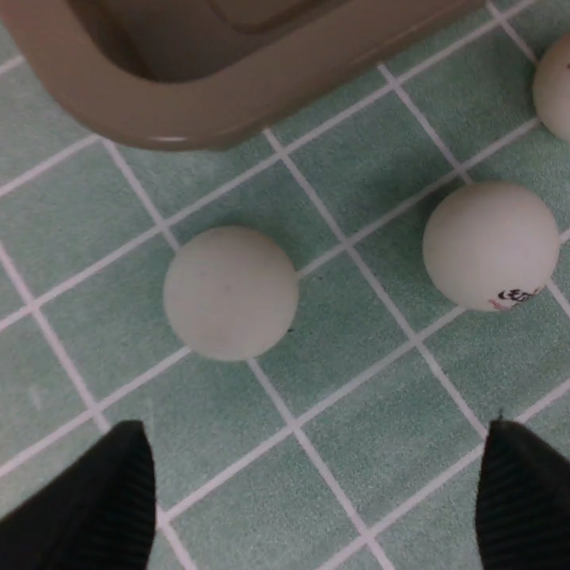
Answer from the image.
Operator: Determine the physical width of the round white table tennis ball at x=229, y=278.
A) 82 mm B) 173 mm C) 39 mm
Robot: C
